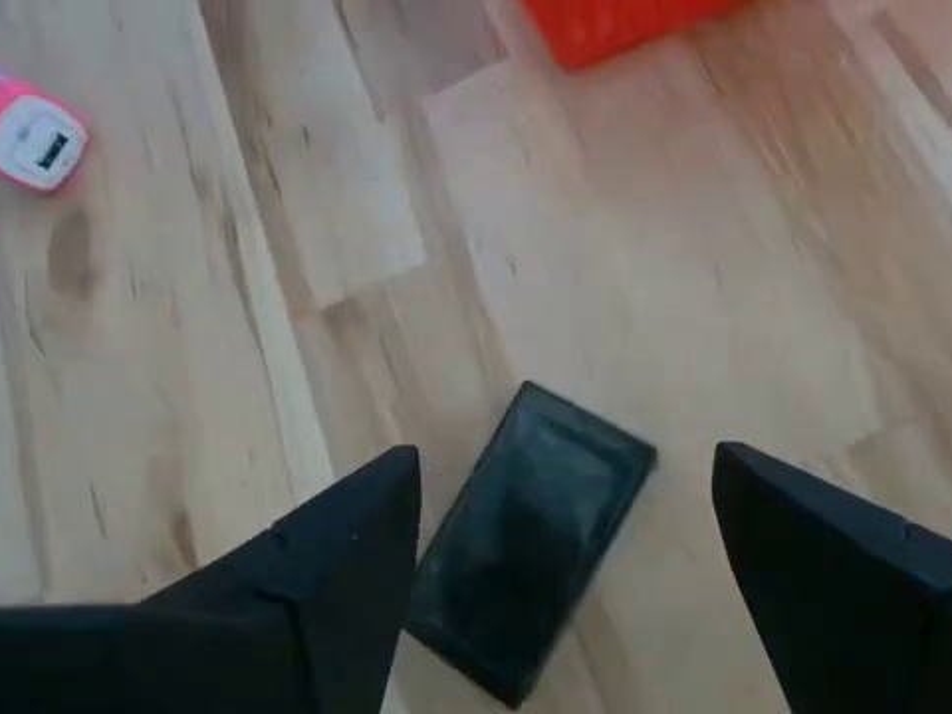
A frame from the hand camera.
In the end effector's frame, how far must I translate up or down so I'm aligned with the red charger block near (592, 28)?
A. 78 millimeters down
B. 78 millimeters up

B. 78 millimeters up

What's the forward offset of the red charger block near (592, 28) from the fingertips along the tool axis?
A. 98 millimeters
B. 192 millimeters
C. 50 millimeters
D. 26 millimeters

A. 98 millimeters

